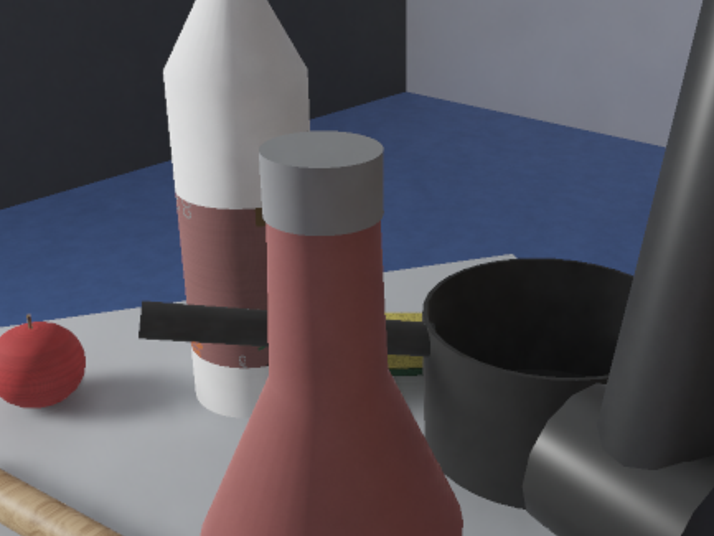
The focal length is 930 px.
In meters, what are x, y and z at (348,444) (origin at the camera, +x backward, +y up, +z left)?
(-0.245, -0.046, 0.002)

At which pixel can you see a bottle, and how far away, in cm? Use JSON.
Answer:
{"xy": [330, 449], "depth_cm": 24.4}

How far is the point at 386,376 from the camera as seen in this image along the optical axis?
25.4 cm

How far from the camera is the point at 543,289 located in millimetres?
675

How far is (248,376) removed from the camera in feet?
2.134

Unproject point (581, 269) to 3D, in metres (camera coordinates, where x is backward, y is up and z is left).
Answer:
(-0.661, -0.002, -0.163)

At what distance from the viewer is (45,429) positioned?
66.2cm

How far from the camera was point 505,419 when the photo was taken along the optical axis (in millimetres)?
540

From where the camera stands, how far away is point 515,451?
21.49 inches

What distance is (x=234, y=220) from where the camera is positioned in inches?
23.72

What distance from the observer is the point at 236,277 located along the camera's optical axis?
0.619 metres
